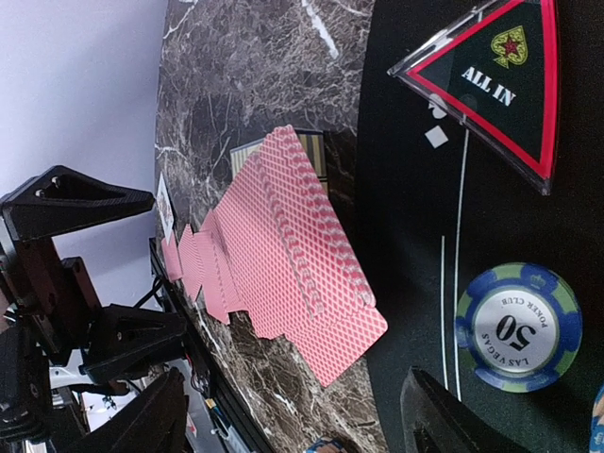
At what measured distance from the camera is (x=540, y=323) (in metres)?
0.066

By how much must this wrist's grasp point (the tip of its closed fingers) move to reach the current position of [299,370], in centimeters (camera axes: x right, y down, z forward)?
(0.4, 4.5, 11.0)

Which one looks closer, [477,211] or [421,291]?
[477,211]

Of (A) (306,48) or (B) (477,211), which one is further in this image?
(A) (306,48)

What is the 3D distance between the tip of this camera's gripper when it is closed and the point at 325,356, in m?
0.055

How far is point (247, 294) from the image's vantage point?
0.610ft

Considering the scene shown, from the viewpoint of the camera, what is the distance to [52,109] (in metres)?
0.366

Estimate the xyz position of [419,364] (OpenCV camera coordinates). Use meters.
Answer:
(0.053, 0.058, 0.121)

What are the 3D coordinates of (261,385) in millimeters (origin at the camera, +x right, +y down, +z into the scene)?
(-28, 138, 258)

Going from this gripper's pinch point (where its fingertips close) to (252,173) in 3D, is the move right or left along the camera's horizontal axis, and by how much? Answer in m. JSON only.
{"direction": "left", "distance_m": 0.022}

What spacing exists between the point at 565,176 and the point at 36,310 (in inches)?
9.60

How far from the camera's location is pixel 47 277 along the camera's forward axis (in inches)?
5.94

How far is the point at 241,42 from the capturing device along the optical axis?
8.17 inches

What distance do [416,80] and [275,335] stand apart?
0.142 metres

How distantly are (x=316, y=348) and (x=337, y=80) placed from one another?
0.129 meters

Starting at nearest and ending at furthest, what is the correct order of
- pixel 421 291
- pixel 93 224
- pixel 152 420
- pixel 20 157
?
pixel 152 420, pixel 421 291, pixel 93 224, pixel 20 157

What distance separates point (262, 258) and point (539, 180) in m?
0.130

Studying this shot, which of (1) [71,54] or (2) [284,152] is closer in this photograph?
(2) [284,152]

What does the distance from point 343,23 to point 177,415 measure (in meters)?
0.173

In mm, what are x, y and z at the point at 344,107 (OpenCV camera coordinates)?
(24, -55, 140)

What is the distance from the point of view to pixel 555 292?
0.063 m

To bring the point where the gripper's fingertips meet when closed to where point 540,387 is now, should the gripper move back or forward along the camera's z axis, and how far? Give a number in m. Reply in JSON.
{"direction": "back", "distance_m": 0.028}

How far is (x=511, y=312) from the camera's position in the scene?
2.88 inches

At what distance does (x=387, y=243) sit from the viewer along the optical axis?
12.9 centimetres

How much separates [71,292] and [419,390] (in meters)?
0.222

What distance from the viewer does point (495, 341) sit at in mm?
77

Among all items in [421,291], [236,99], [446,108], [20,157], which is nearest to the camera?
[446,108]
